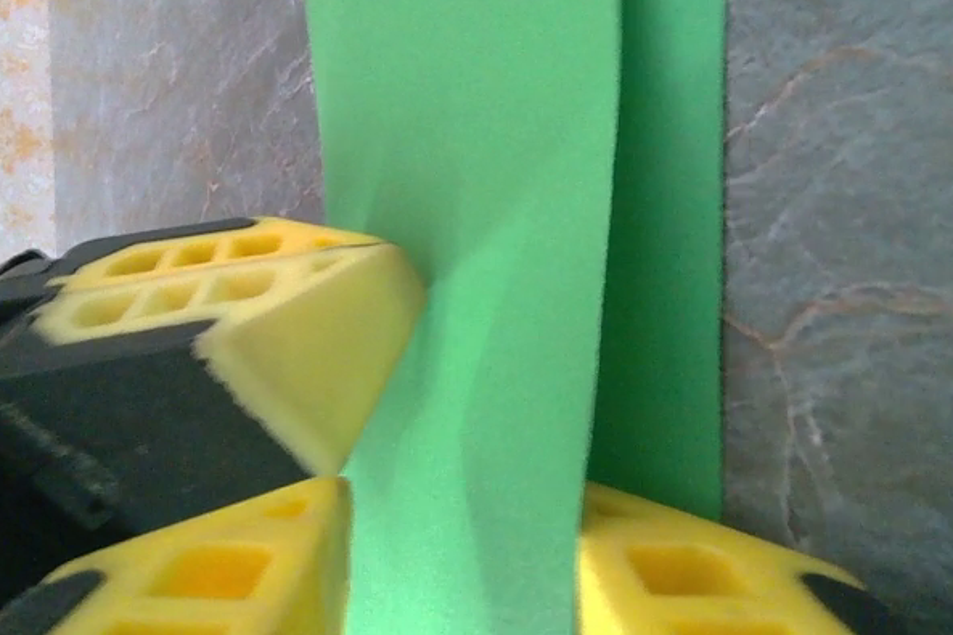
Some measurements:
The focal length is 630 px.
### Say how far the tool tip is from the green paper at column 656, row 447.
3.1 cm

